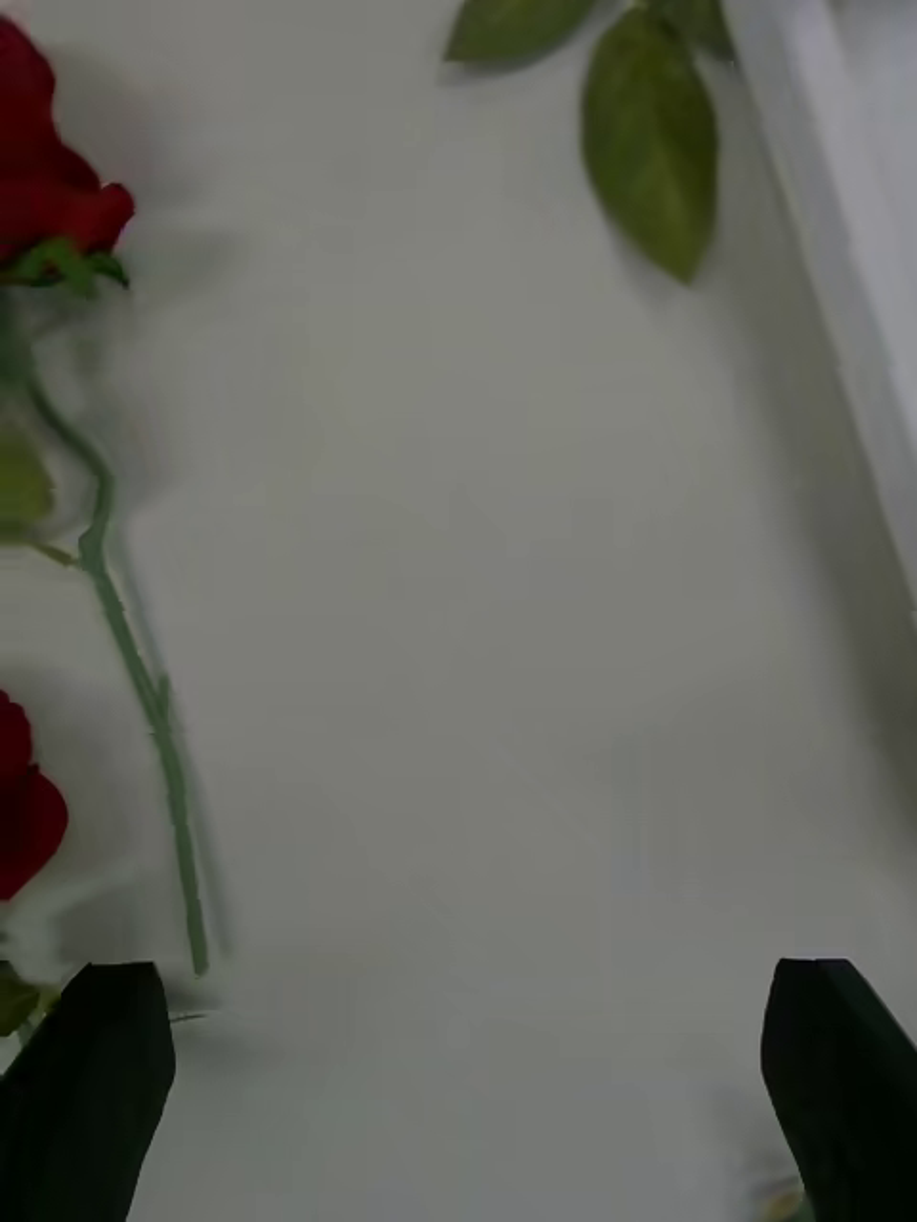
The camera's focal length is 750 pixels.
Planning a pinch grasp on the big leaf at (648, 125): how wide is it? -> Looks like 4.0cm.
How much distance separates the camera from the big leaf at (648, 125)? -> It's roughly 22.3cm from the lens.
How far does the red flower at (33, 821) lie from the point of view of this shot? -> 25.1cm or so.
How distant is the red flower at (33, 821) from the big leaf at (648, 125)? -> Best guess: 29.6cm.
